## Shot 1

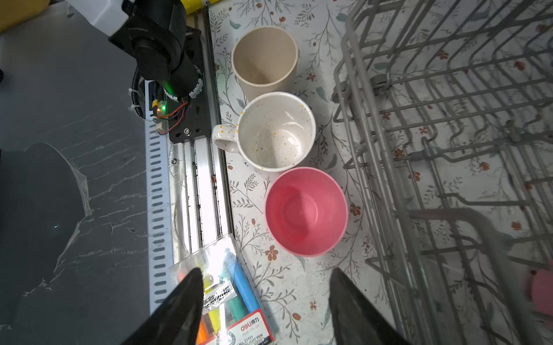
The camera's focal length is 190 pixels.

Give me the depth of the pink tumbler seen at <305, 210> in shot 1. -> 28.3 centimeters
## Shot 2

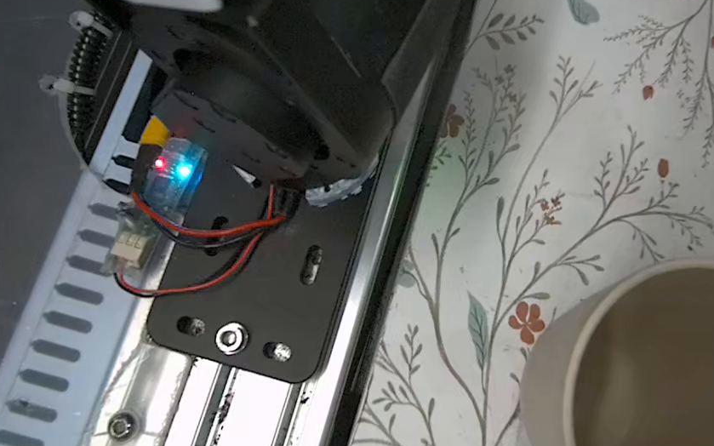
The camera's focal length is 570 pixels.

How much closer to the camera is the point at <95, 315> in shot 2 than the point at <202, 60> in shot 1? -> 10.6 centimeters
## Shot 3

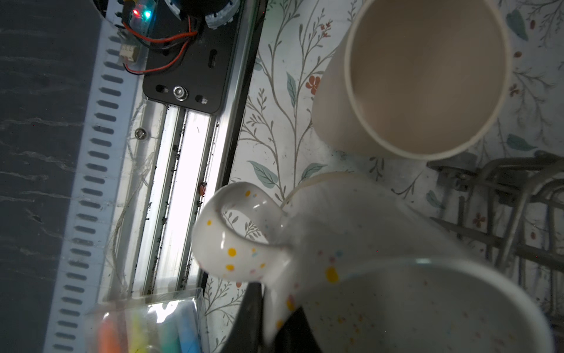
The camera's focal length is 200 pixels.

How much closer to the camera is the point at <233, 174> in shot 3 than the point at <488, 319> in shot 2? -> 5.4 centimeters
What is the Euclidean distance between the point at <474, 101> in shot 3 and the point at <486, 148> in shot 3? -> 15.8 centimeters
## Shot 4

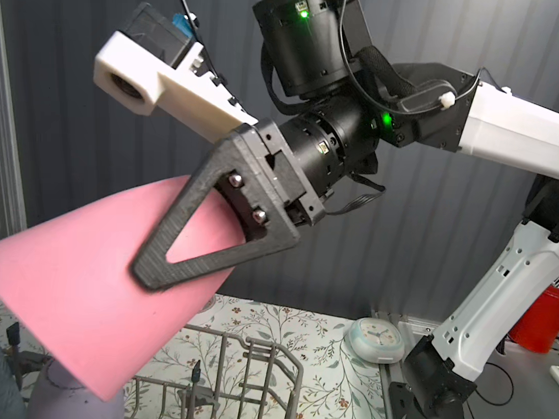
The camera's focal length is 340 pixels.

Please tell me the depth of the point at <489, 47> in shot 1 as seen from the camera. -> 30.4 centimeters
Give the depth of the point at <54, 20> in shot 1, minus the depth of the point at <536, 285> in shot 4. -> 8.5 centimeters
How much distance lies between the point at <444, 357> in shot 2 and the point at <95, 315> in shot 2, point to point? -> 14.2 centimeters
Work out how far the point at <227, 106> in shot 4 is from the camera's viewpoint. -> 23.4 centimeters
